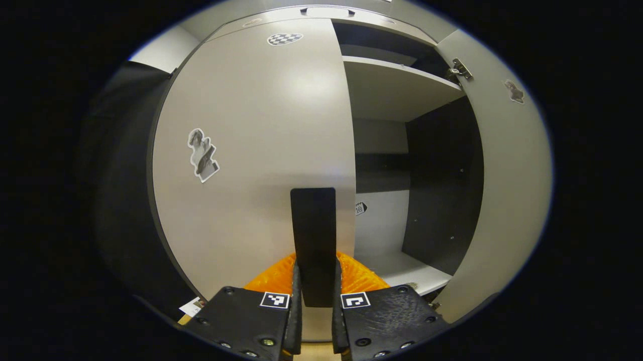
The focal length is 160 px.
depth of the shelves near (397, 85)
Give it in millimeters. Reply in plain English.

The range from the camera to the shelves near (397, 85) is 213 mm.

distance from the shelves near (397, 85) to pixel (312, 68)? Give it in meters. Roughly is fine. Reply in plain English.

Going straight from the shelves near (397, 85) to pixel (312, 68) covers 0.17 m.

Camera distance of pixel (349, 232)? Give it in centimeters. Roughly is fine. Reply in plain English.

Seen from the camera, pixel (349, 232) lies at a depth of 16 cm.

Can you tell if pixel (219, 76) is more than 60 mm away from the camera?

yes

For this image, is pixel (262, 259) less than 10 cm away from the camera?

no

